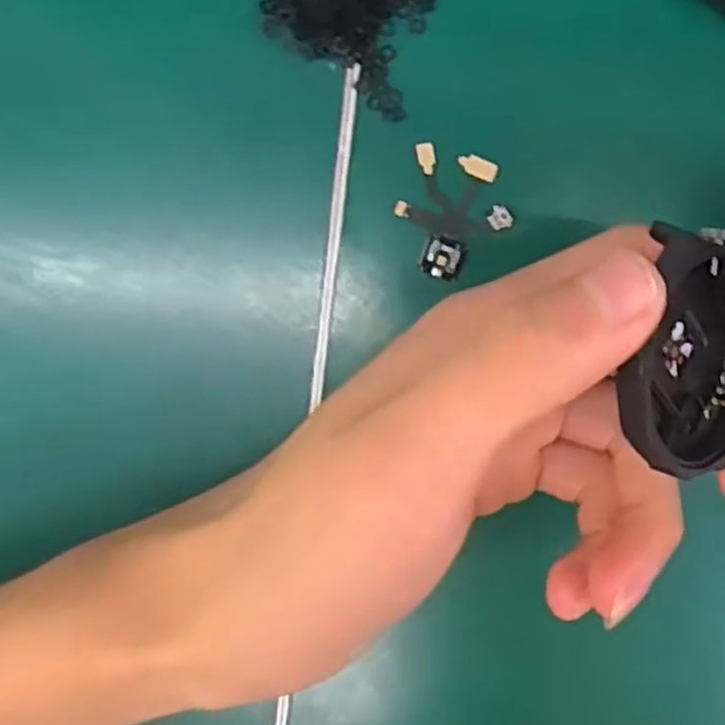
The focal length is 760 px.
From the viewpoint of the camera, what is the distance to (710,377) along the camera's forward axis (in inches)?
6.36

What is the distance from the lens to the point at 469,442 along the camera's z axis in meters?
0.128

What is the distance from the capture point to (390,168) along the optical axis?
211mm

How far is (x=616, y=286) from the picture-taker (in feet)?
0.417

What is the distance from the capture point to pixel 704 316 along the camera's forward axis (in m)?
0.159

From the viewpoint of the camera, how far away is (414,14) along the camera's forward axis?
206 mm

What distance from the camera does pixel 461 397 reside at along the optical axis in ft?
0.421

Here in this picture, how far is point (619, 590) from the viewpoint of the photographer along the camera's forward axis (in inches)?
6.65

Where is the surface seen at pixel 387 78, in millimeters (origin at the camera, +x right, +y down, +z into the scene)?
(9, -82, 208)

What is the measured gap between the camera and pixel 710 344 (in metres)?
0.161
